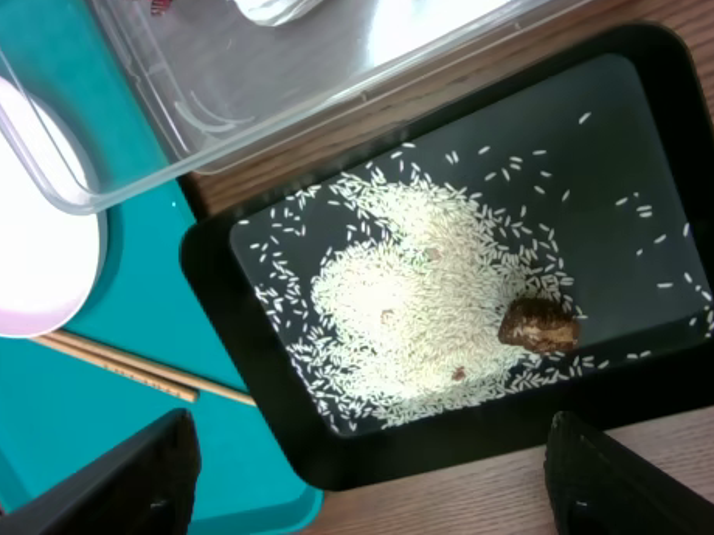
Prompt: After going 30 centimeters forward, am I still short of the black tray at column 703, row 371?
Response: no

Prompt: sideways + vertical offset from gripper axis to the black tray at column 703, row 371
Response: The in-plane displacement from the gripper axis to the black tray at column 703, row 371 amounts to 17.7 centimeters to the right and 9.7 centimeters down.

